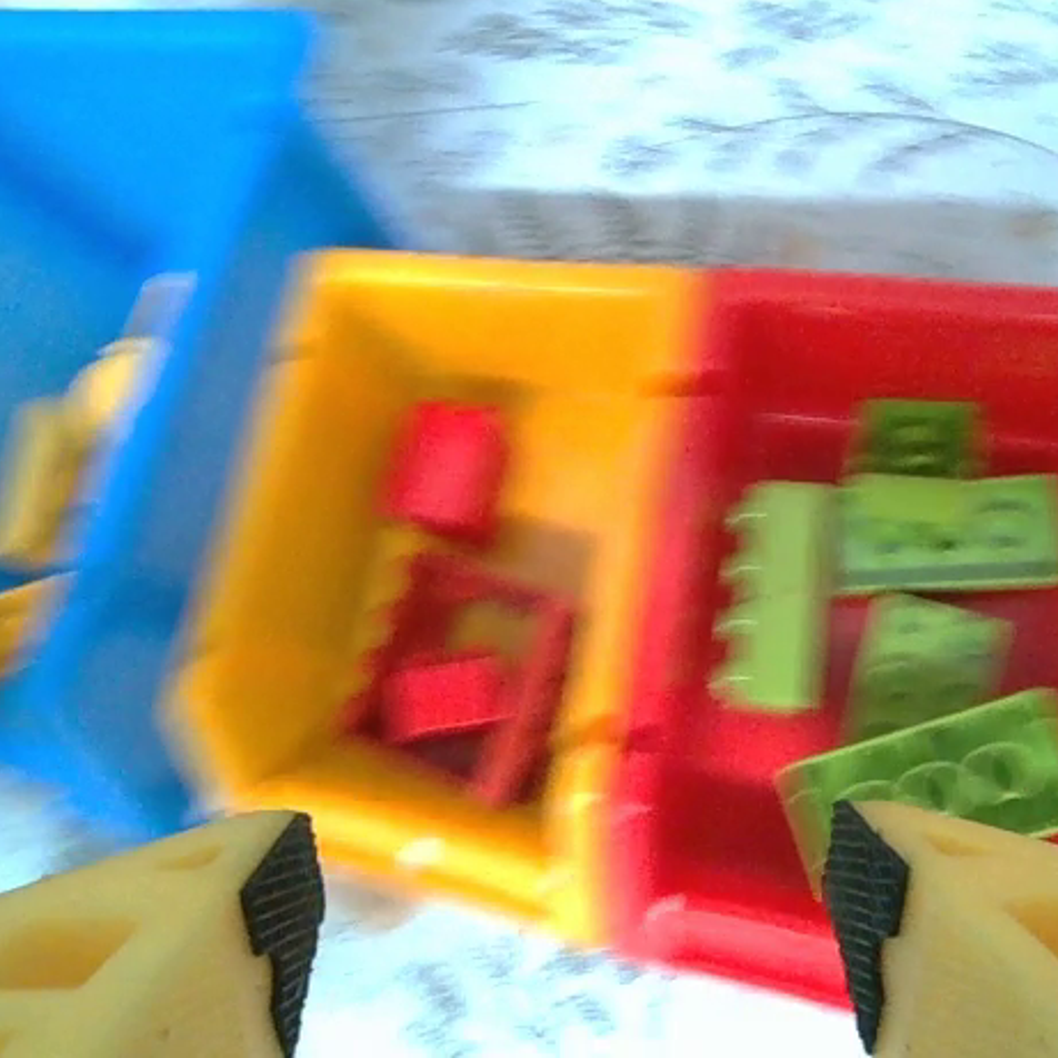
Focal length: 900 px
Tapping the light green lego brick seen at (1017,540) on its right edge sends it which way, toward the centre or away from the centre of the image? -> toward the centre
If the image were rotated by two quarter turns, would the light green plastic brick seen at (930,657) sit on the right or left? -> left
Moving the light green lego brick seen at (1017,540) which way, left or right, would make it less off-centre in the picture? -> left
